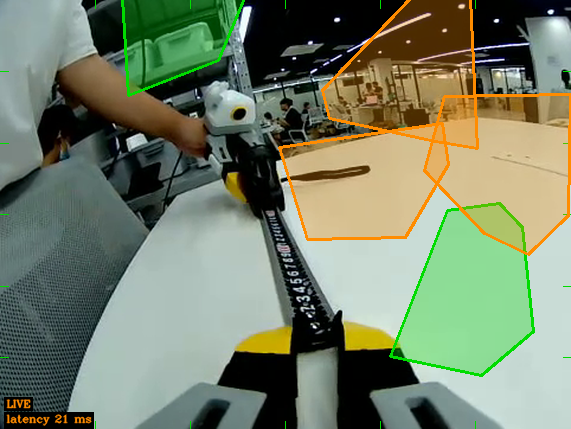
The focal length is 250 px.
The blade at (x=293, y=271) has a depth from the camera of 17.4 cm.
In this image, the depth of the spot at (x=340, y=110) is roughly 511.5 cm.
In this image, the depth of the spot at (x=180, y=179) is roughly 114.8 cm.
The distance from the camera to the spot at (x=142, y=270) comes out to 26.2 cm.
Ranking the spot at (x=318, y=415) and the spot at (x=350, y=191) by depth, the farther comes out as the spot at (x=350, y=191).
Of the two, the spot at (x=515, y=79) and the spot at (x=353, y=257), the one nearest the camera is the spot at (x=353, y=257).
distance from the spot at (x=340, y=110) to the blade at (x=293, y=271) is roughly 559.0 cm
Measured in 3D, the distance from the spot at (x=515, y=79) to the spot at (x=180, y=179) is 680.3 cm.
